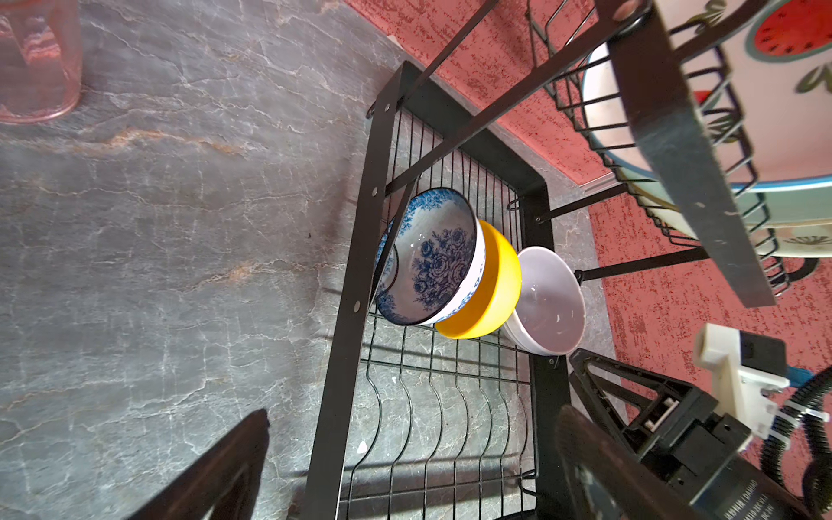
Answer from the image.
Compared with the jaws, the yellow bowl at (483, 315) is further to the right in the image.
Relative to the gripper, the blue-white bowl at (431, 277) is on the right.
